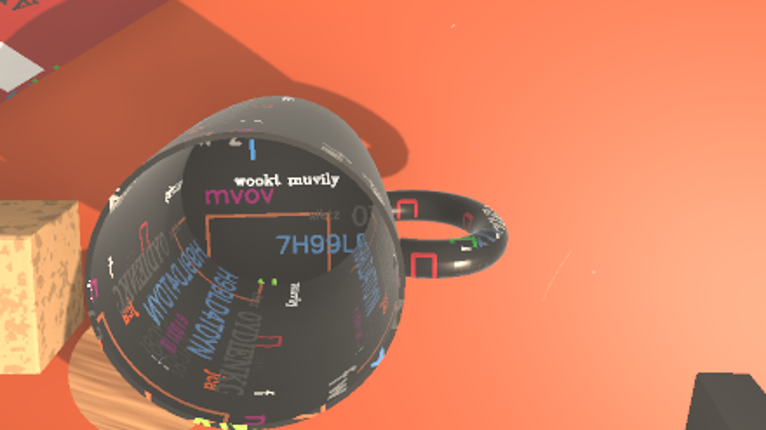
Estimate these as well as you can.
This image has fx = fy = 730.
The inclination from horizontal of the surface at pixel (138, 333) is 90°.
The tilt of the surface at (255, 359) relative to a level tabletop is 89°.
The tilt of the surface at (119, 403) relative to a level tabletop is 0°.
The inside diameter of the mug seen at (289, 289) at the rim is 70 millimeters.
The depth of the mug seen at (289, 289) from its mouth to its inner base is 81 millimeters.
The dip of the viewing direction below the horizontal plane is 73°.
